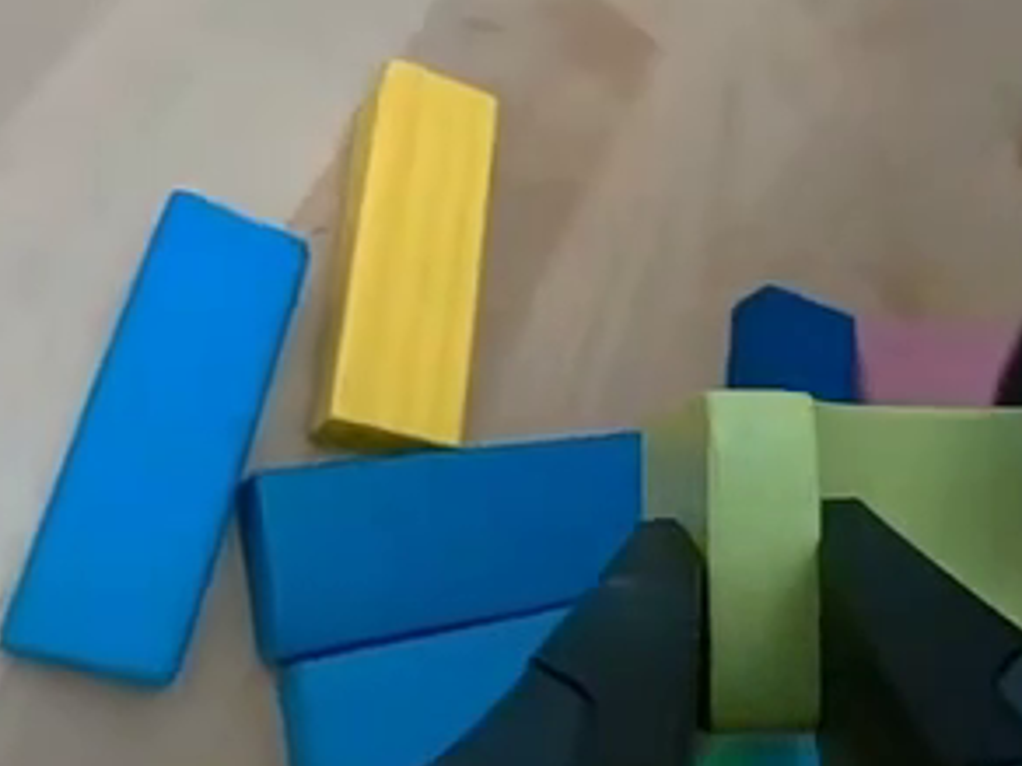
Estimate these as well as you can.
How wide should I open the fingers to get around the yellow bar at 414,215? around 0.9 in
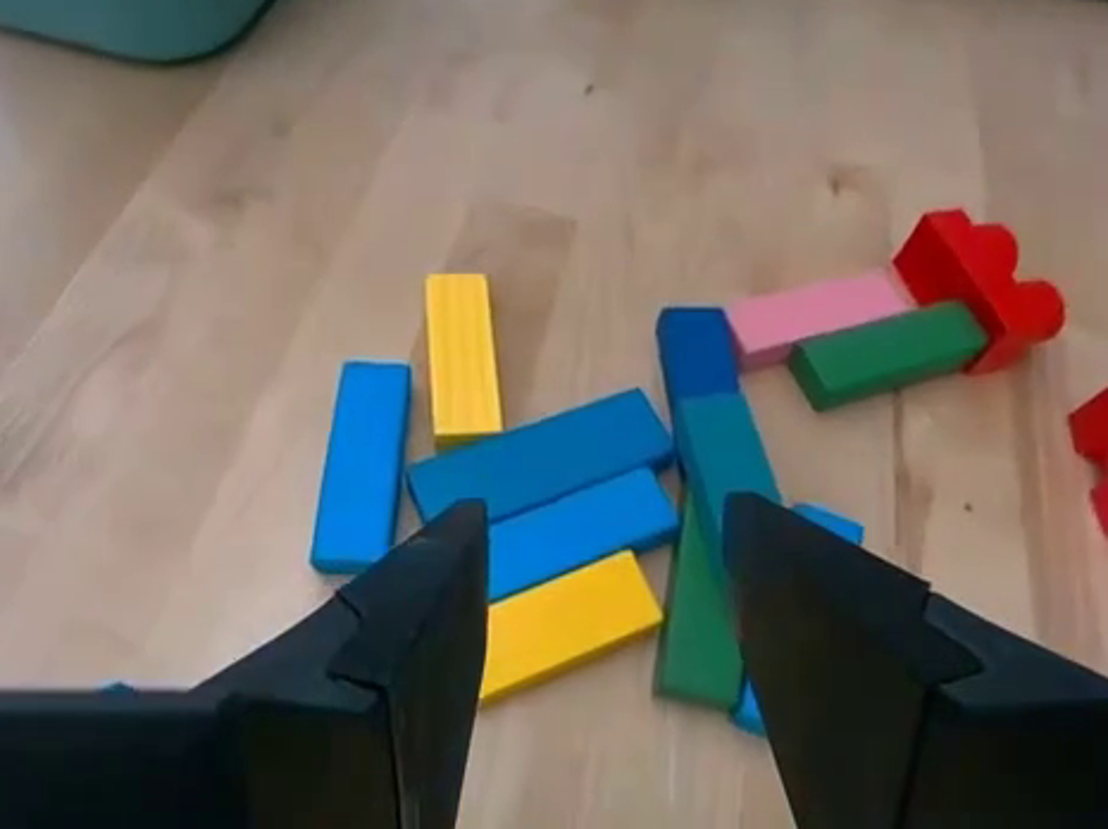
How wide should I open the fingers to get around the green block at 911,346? around 1.0 in
